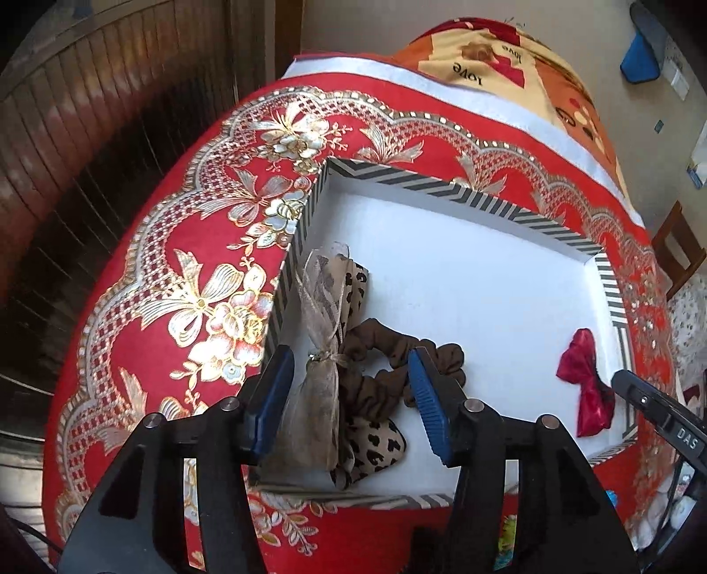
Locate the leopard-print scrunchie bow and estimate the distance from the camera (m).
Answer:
(349,384), 0.130 m

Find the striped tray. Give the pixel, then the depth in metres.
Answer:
(442,186), 0.206 metres

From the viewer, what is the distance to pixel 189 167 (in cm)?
22.8

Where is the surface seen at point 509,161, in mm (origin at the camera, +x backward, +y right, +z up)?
(-262, 192, 155)

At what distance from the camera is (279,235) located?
0.663ft

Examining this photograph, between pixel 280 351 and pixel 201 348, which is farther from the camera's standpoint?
pixel 201 348

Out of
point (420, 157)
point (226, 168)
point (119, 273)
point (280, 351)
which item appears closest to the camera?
point (280, 351)

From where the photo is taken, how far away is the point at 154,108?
0.25 meters

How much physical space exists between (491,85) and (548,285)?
30.7cm

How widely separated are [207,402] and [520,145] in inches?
16.62

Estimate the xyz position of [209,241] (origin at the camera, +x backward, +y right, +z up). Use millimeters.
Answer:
(-192, -110, 37)

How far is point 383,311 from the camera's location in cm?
18.1

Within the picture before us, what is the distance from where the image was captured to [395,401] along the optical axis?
14.0cm

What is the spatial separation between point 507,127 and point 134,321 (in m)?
0.45

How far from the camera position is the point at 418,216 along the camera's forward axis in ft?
0.74

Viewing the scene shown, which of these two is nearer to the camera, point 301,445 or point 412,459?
point 301,445

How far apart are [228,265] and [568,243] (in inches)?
13.02

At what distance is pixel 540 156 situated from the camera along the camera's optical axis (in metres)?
0.27

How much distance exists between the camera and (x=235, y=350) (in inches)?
6.24
